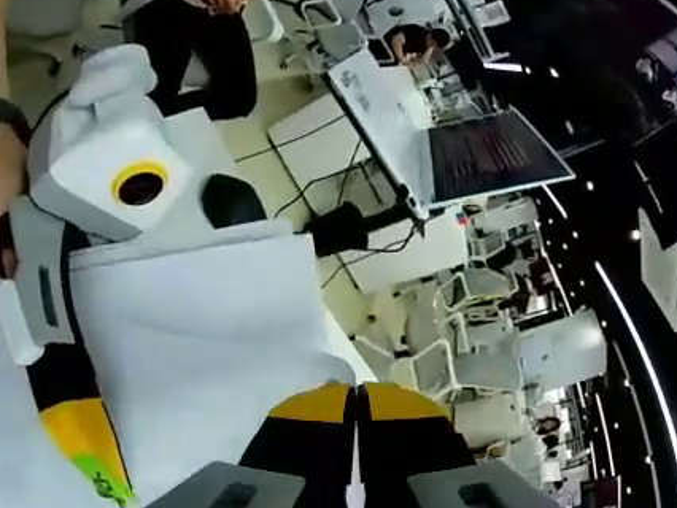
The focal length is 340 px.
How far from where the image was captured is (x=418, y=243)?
192.4cm

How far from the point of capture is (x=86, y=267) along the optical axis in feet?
0.419

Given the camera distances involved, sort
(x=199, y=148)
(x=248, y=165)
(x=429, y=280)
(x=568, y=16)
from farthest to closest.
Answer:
(x=429, y=280)
(x=248, y=165)
(x=568, y=16)
(x=199, y=148)

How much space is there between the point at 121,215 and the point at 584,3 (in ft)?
2.895

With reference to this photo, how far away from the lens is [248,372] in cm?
13.9

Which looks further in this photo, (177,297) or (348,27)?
(348,27)

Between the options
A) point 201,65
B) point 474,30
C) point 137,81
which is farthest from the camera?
point 474,30

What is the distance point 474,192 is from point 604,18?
1.740 feet

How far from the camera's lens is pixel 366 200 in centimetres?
213.0

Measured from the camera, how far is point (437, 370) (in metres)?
1.835

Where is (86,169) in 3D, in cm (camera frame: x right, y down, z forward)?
(-10.4, -3.3, 10.6)

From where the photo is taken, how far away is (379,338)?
2.218 metres

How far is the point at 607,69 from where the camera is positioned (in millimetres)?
401

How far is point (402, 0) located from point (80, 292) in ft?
14.477

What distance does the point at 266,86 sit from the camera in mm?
2029

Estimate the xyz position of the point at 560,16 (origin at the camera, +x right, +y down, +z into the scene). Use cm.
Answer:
(49.3, -52.8, 48.1)

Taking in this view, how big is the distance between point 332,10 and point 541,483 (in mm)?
4590

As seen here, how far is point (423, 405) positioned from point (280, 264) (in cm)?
8.0

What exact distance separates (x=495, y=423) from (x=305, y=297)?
3539mm

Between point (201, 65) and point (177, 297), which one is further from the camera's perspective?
point (201, 65)

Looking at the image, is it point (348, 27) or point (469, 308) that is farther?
point (469, 308)

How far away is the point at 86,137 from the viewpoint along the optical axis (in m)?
0.100

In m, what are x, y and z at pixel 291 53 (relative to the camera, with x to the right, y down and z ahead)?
(-0.412, -1.663, 2.407)
